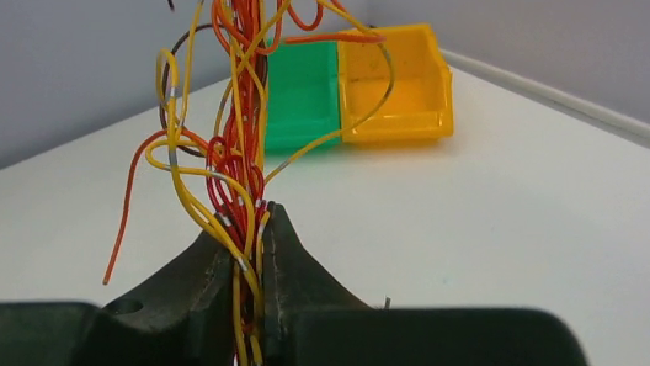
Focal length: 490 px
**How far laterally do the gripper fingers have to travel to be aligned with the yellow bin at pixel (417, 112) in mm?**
right: 167 mm

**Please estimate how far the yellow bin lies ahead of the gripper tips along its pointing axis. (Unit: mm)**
~293 mm

